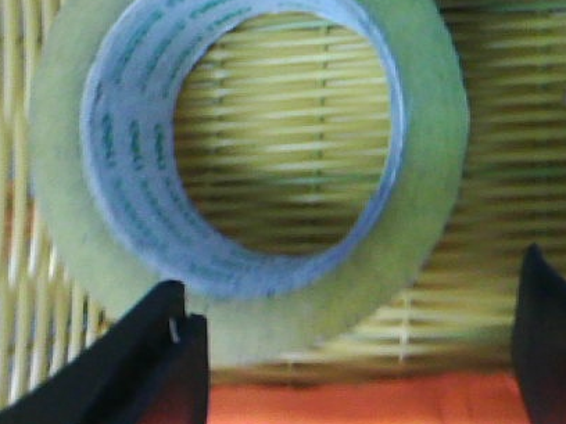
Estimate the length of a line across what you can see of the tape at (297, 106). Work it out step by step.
Actual size ≈ 11.0 cm
Opposite edges: (42, 209), (450, 46)
Size in the image = √((450 − 42)² + (209 − 46)²) = 439 px
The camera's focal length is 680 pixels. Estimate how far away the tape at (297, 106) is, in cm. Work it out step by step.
Distance = focal length × actual size ÷ size in the image = 680 × 11.0 ÷ 439 = 17.0 cm
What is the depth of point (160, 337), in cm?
9.4
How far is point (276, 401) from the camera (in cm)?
18.7
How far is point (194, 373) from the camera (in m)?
0.109
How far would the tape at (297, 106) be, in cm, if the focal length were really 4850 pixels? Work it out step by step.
Distance = focal length × actual size ÷ size in the image = 4850 × 11.0 ÷ 439 = 121.5 cm
